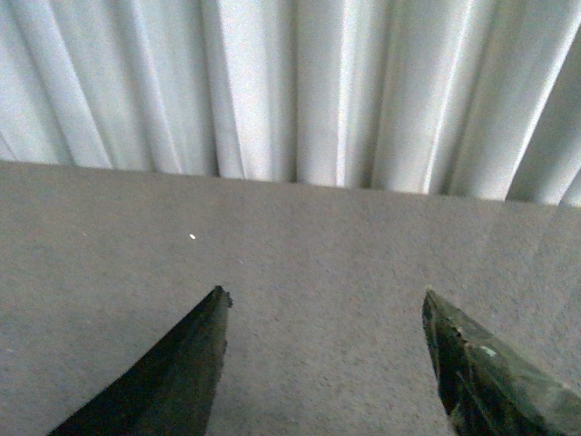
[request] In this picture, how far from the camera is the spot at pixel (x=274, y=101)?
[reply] I'd estimate 55.7 centimetres.
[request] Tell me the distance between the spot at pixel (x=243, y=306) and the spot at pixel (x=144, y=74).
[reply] Just about 37.3 centimetres.
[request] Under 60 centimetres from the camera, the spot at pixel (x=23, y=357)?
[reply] yes
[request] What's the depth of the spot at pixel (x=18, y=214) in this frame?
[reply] About 54.3 centimetres from the camera.
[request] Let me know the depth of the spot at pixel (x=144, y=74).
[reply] It's about 52.7 centimetres away.
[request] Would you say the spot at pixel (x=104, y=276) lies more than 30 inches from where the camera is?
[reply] no
